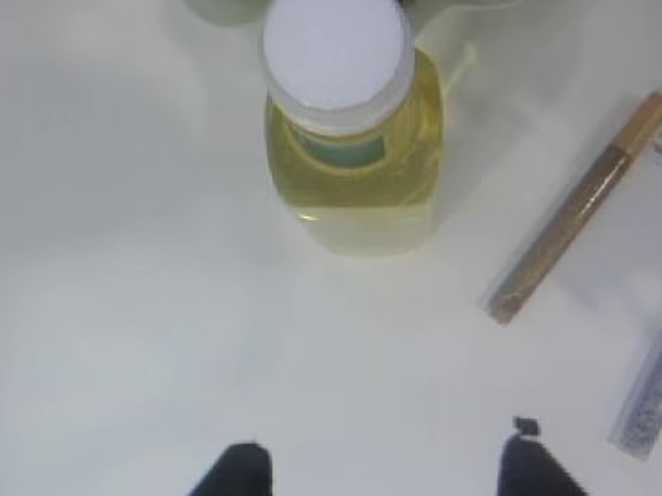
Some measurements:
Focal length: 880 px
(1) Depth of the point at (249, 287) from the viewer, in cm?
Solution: approximately 42.8 centimetres
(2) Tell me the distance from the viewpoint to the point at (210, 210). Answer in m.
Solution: approximately 0.435 metres
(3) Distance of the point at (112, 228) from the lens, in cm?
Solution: approximately 43.8 centimetres
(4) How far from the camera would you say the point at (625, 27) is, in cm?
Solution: approximately 42.9 centimetres
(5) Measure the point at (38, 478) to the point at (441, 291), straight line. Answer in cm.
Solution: approximately 20.9 centimetres
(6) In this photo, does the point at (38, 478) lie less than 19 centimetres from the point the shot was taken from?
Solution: no
